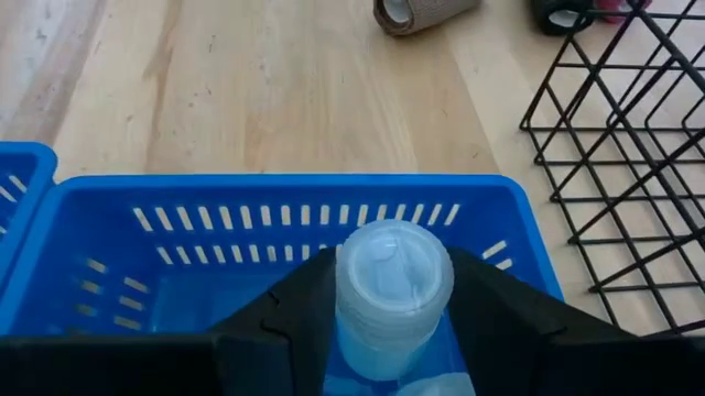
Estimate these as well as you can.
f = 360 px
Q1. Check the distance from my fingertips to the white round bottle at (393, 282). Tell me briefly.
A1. About 1.4 cm.

